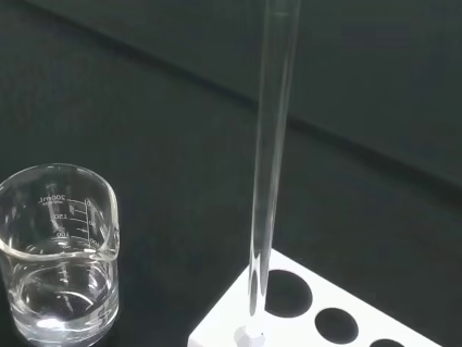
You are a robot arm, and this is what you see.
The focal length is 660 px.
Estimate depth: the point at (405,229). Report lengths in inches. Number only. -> 19.6
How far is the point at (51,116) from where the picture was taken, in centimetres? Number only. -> 54.7
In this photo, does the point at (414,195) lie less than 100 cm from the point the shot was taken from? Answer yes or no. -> Yes
